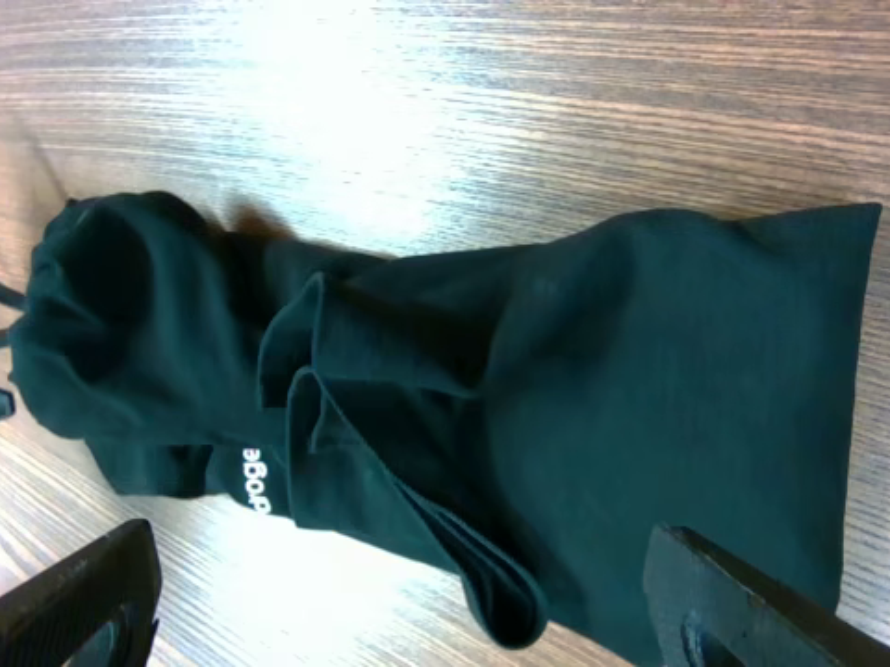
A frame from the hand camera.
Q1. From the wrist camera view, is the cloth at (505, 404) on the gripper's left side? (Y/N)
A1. N

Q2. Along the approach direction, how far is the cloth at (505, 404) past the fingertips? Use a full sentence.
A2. Along where the gripper points, the separation between its tips and the cloth at (505, 404) is 12.3 centimetres.

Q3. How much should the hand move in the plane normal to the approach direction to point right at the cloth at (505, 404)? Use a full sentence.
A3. Aligning the claw with the cloth at (505, 404) in gripper coordinates takes 3.3 centimetres right and 4.8 centimetres down.

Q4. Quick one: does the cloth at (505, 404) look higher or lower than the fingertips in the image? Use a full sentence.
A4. The cloth at (505, 404) is higher in the image.

